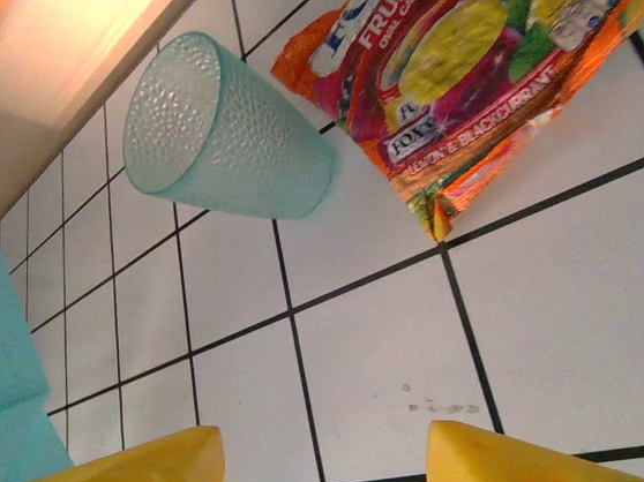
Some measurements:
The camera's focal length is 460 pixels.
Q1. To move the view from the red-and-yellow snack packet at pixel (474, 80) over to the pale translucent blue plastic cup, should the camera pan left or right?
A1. left

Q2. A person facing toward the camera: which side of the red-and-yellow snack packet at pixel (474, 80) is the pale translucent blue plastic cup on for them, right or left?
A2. right

